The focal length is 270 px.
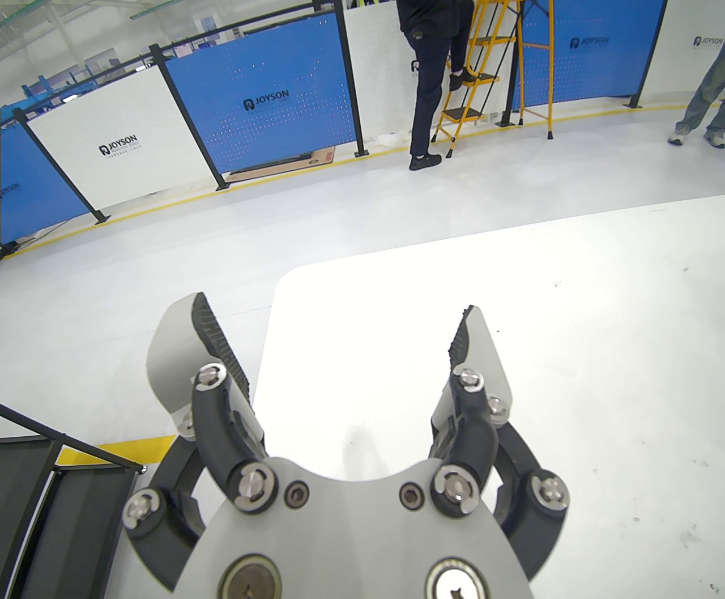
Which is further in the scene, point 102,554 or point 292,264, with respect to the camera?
point 292,264

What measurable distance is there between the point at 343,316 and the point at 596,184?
83.92 inches

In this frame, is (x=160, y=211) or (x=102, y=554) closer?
(x=102, y=554)

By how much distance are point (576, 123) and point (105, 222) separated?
4.592 metres

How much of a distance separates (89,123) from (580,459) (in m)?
3.503

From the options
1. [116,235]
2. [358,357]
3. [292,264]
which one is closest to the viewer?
[358,357]

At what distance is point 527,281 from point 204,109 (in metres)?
2.897

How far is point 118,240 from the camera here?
7.363 ft

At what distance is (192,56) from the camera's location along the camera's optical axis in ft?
6.419

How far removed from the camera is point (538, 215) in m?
1.491

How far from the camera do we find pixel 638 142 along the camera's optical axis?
6.238 feet

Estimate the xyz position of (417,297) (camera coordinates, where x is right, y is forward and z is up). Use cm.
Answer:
(8.7, 36.0, 1.2)

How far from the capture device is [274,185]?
2.408m

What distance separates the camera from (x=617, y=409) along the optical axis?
0.229 m

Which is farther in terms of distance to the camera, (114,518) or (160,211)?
(160,211)

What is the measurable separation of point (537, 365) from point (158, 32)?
148.27 inches

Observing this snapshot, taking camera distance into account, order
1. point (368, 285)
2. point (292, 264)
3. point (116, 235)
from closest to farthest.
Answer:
point (368, 285)
point (292, 264)
point (116, 235)

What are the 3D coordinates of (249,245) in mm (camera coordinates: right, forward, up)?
(-689, 1812, 406)

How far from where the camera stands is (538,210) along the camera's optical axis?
1525 mm

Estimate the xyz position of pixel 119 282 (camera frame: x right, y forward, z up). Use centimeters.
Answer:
(-160.2, 179.5, 16.4)

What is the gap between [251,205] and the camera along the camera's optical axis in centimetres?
222.5

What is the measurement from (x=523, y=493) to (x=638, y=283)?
1.316 ft

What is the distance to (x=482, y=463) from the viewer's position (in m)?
0.069
